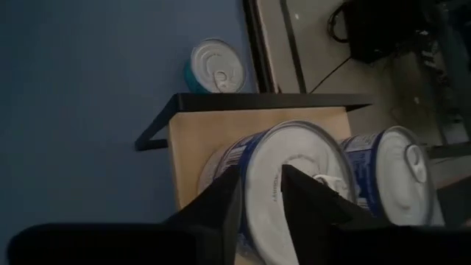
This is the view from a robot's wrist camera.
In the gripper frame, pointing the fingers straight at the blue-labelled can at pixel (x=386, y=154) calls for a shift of 4.2in right and 1.0in down.
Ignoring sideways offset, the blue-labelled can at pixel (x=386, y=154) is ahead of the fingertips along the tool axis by 2.9in.
